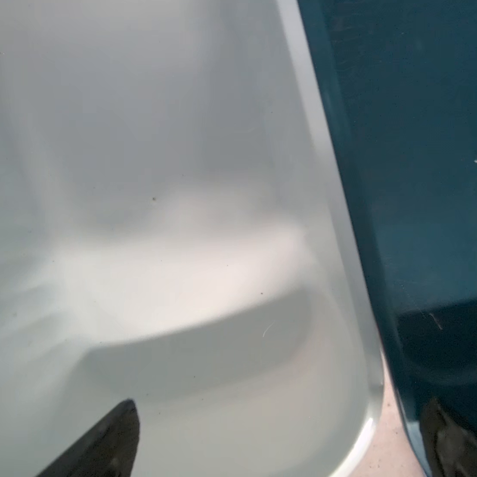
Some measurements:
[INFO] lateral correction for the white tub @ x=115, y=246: 0.09 m left
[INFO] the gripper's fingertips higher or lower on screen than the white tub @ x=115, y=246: lower
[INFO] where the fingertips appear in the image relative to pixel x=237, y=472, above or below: above
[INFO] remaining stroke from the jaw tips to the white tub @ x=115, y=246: 0.08 m
